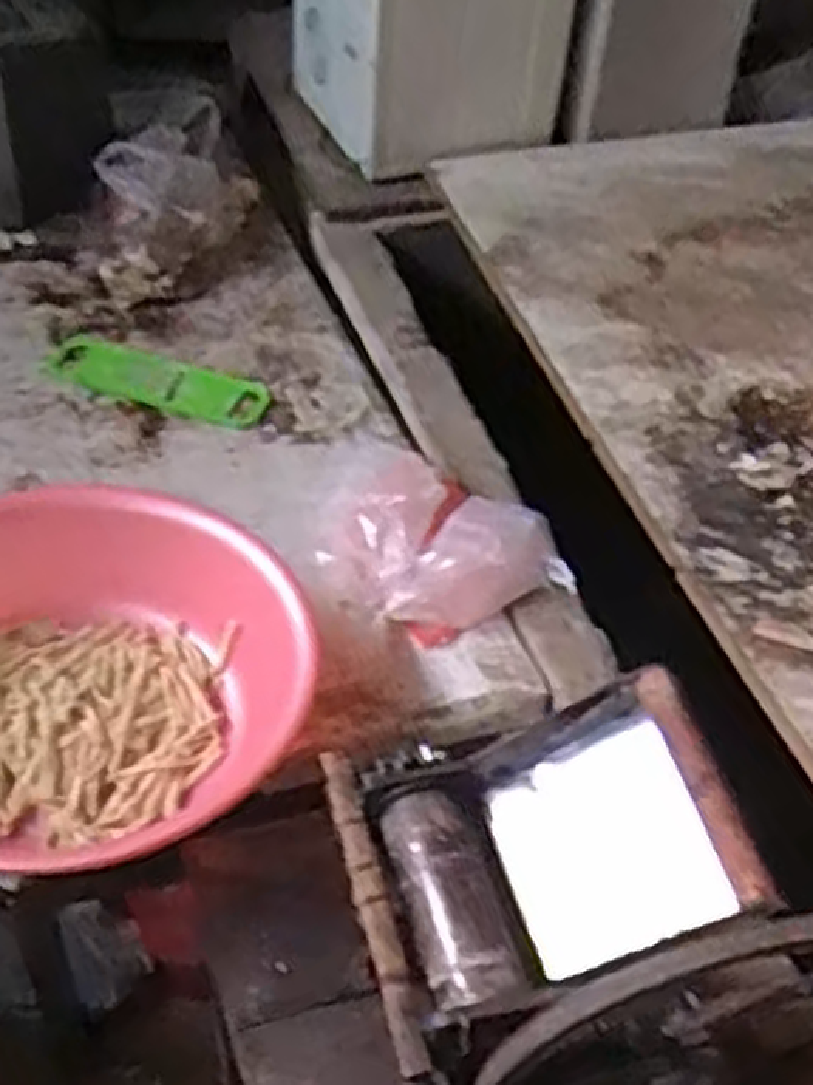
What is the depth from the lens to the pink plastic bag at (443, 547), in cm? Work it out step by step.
Opposite edges: (342, 476), (572, 587)
True size across the line of sight: about 27.1 cm
Apparent size = sqrt((572 - 342)^2 + (587 - 476)^2) = 255 px
Focal length: about 1230 px
Distance from the camera = focal length * true size / apparent size = 1230 * 27.1 / 255 = 130.7 cm
